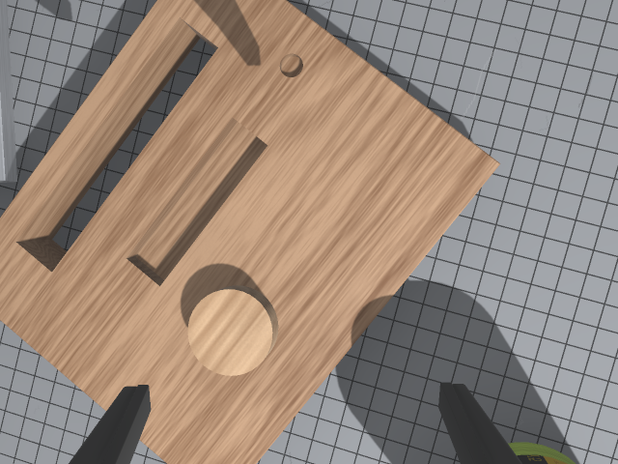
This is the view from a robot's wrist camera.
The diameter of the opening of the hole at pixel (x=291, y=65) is 10 mm.
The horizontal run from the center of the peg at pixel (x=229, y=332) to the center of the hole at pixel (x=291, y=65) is 115 mm.
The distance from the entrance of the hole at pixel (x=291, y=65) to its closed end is 4 mm.
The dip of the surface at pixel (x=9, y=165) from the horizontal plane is 89 degrees.
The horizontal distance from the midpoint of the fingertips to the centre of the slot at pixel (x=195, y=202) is 77 mm.
